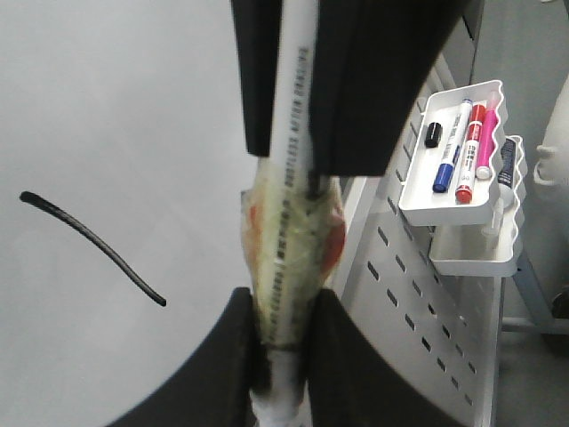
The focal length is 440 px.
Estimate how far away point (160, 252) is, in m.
0.220
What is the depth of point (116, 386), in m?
0.194
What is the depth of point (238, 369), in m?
0.076
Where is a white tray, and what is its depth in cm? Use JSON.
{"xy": [423, 206], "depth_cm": 44.8}
